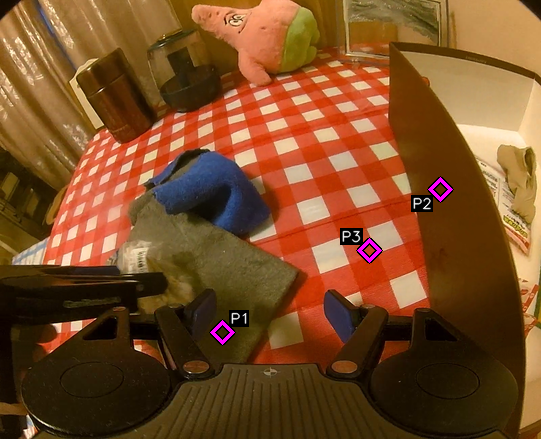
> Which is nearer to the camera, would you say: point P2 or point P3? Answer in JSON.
{"result": "point P2"}
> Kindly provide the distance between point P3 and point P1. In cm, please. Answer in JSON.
{"result_cm": 14.2}
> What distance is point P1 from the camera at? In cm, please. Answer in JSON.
{"result_cm": 19.2}
